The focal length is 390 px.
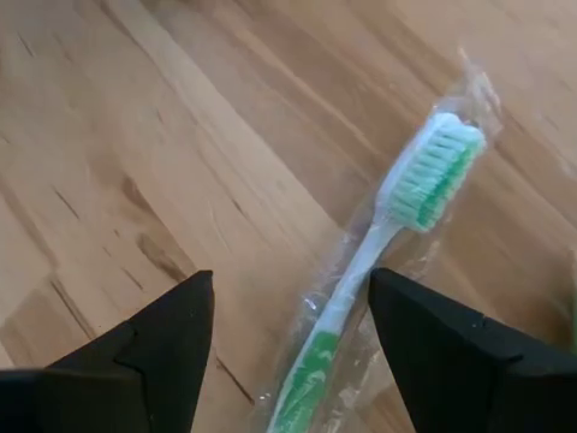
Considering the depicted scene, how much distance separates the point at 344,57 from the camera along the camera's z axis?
114 millimetres

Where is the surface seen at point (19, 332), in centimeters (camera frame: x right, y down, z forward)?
(-10.5, 4.6, 14.5)

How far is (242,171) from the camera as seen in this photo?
0.121 m

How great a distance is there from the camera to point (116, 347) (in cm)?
6.1

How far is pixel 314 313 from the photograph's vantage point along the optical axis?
0.115 m

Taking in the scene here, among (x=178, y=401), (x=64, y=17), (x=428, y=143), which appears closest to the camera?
(x=178, y=401)

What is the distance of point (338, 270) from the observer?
0.373 ft

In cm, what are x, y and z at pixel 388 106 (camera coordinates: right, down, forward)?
(2.8, -3.1, 11.0)

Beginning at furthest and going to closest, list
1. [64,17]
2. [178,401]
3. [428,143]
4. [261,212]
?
[64,17] > [261,212] > [428,143] > [178,401]

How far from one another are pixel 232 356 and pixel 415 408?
0.189 ft

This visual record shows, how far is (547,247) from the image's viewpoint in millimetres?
100

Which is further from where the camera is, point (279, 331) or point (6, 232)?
point (6, 232)

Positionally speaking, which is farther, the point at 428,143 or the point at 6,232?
the point at 6,232

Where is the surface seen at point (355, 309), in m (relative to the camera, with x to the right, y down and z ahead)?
(0.018, 0.026, 0.110)

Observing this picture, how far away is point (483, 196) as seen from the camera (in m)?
0.104

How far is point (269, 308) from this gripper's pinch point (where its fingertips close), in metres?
0.016

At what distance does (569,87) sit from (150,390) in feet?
0.378

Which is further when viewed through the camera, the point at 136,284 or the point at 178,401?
the point at 136,284

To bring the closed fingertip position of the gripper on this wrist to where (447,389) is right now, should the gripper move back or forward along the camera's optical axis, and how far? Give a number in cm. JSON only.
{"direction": "back", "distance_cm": 3.6}

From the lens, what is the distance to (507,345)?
0.066m

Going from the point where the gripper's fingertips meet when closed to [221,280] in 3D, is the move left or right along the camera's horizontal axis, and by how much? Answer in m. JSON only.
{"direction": "left", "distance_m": 0.025}

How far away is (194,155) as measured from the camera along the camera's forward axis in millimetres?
126

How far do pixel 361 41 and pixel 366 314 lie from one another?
0.254ft

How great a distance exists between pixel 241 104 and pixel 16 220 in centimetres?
10.3

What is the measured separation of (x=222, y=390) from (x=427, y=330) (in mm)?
73

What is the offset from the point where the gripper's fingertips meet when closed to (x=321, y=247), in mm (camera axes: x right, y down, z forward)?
(6, -9, 5)

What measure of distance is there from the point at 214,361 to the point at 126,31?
0.117 meters
